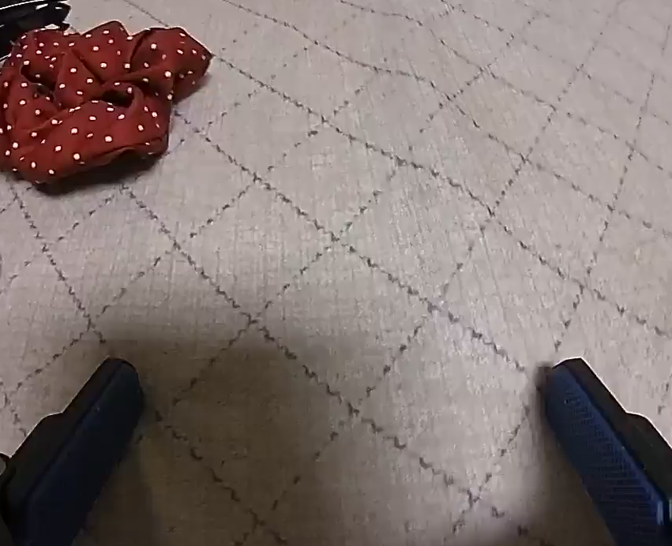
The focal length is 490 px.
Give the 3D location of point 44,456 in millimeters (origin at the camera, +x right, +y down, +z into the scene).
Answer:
(-49, 33, 68)

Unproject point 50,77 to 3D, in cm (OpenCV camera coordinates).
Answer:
(-9.7, -6.3, 13.3)

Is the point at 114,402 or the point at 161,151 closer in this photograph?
the point at 114,402

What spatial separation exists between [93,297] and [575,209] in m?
0.134

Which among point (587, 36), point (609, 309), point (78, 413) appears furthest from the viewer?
point (587, 36)

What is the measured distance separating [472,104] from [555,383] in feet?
0.335

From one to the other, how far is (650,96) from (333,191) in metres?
0.149

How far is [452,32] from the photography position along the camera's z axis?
18.4 cm

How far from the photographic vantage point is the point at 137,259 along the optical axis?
0.388 ft

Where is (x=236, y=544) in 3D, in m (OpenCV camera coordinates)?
(-0.019, 0.053, 0.082)

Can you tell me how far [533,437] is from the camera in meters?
0.094

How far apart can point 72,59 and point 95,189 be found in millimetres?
46

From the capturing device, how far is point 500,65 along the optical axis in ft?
0.559

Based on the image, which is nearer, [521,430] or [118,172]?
[521,430]

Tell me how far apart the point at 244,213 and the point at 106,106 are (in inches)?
2.11

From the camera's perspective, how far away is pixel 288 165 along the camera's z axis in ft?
0.448

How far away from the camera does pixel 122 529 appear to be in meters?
0.081

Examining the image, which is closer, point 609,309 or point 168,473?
point 168,473

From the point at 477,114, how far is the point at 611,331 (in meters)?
0.085

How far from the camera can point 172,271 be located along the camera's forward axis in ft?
0.381

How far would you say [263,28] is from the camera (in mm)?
182

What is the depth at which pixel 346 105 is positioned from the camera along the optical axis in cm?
15.3

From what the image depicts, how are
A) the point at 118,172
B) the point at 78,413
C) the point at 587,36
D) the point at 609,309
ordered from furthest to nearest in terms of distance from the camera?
the point at 587,36, the point at 118,172, the point at 609,309, the point at 78,413
